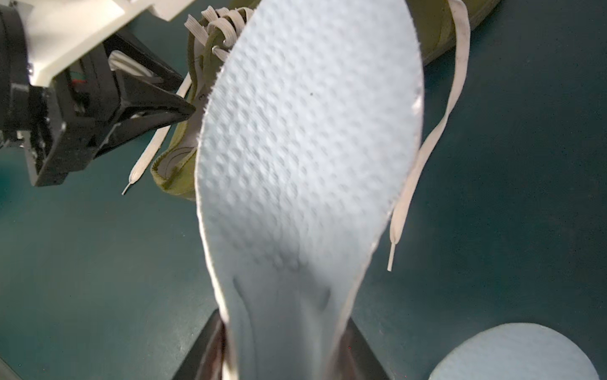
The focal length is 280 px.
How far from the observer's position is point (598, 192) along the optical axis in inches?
8.99

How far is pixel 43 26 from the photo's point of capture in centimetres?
11.7

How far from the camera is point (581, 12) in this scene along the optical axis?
0.252m

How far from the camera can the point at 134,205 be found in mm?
327

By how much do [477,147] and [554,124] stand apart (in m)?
0.054

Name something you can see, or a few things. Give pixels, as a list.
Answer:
- insole (307, 162)

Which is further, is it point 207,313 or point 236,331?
point 207,313

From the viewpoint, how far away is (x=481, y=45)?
0.266 m

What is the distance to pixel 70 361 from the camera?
30.6 cm

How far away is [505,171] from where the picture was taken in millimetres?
244

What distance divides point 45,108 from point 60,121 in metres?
0.021

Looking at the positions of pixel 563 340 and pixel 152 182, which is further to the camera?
pixel 152 182

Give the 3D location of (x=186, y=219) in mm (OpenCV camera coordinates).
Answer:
(-132, 30, 305)

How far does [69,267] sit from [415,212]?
1.334ft

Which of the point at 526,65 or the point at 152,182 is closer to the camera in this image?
the point at 526,65

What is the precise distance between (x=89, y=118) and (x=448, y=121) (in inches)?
10.73

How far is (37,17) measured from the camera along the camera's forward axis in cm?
11.5

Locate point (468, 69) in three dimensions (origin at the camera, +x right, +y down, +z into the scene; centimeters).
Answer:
(14.5, -10.2, 26.5)
